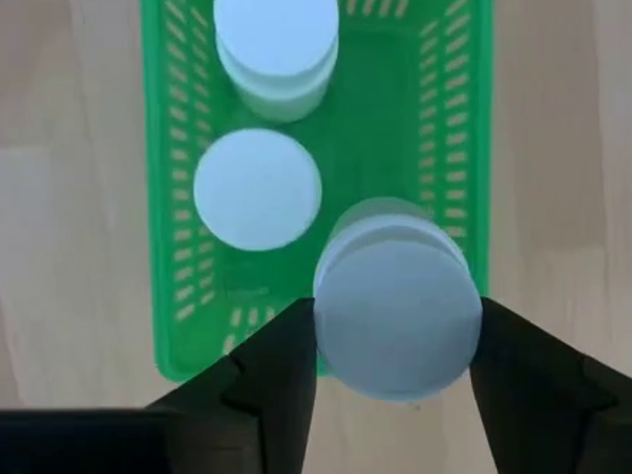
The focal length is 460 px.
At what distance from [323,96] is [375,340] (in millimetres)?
139

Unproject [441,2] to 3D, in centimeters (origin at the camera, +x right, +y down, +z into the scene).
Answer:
(4.9, -9.1, 17.5)

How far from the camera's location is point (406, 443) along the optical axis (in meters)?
0.217

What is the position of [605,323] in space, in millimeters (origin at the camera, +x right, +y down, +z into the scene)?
(143, 43, 215)

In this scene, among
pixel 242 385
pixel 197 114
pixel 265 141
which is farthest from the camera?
pixel 197 114

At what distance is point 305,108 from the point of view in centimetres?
18.5

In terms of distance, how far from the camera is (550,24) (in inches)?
8.06

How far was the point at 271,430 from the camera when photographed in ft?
0.193

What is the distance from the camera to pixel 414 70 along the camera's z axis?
200mm

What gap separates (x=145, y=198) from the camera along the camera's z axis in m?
0.207

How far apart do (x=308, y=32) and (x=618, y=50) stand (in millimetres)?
165

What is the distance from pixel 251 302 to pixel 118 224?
0.220 feet

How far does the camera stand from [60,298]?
0.685 ft

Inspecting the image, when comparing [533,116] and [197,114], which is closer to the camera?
[197,114]

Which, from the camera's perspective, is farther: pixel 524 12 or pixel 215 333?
pixel 524 12

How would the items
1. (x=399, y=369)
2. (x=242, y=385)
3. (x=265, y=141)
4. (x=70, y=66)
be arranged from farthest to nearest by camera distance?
1. (x=70, y=66)
2. (x=265, y=141)
3. (x=399, y=369)
4. (x=242, y=385)

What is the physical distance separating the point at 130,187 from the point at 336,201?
0.295ft

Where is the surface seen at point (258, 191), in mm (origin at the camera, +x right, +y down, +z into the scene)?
(-16, -13, 133)

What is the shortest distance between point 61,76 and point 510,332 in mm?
206

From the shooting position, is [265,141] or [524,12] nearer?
[265,141]

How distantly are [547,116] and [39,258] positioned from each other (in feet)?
0.777

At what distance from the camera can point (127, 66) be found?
0.204m

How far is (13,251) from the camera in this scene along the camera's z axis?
20.7cm
